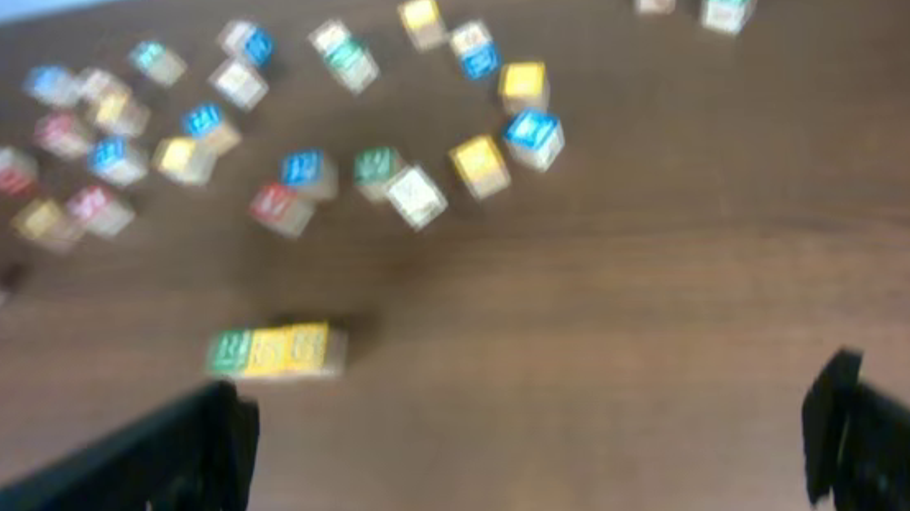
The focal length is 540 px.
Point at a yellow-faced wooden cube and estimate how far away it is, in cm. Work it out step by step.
Pixel: (524, 78)
Endpoints: (500, 90), (545, 83)
Size in pixels = √((545 - 500)² + (90 - 83)²) = 46 px
True size ≈ 3.7 cm
Distance from the camera = focal length × true size / size in pixels = 540 × 3.7 / 46 = 43.4 cm
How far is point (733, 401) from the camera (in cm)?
32.5
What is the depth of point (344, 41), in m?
0.513
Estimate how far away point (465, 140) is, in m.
0.462
